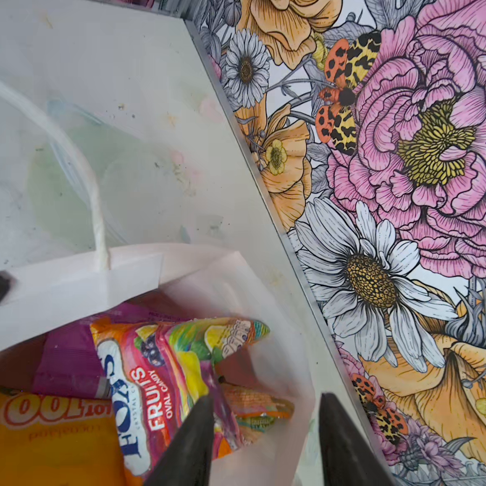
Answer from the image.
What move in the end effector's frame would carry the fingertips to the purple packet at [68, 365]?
Left: 6.0 in / down: 3.4 in / forward: 3.9 in.
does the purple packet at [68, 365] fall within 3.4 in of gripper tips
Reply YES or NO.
NO.
